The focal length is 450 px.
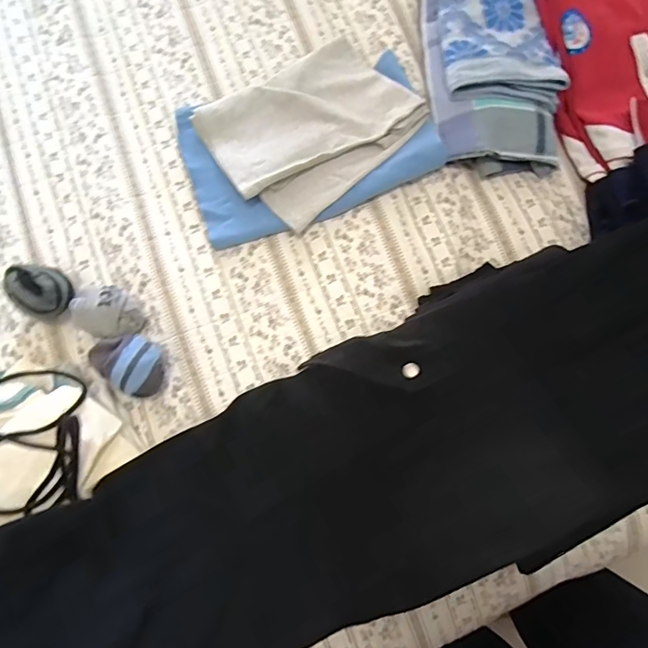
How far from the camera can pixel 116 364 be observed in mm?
516

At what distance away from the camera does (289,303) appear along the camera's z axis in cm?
58.4

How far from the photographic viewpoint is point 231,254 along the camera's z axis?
0.594 metres

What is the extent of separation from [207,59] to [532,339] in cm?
58.9

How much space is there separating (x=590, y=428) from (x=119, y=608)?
54.0cm

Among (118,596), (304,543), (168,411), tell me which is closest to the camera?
(118,596)

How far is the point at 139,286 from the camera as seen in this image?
0.578 metres

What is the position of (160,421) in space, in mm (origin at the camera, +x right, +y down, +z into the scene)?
(-200, 119, 553)

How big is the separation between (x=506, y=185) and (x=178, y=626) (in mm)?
663

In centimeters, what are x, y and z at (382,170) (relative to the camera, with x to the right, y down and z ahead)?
(7.8, -20.5, 60.4)

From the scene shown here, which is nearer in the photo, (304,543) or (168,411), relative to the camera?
(304,543)

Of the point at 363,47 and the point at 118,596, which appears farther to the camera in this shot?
the point at 363,47

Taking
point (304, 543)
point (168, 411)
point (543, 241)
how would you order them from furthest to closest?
point (543, 241) → point (168, 411) → point (304, 543)

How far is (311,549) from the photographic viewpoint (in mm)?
504

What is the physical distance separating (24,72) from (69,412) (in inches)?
19.72

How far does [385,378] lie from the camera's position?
521mm

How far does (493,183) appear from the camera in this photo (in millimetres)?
640

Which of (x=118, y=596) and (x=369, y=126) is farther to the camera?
(x=369, y=126)

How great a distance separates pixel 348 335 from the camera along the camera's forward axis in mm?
576

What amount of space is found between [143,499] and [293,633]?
0.212 metres

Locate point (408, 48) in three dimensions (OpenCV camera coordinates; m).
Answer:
(0.124, -0.404, 0.663)

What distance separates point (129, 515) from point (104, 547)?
0.121ft

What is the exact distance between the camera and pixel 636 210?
0.557 metres
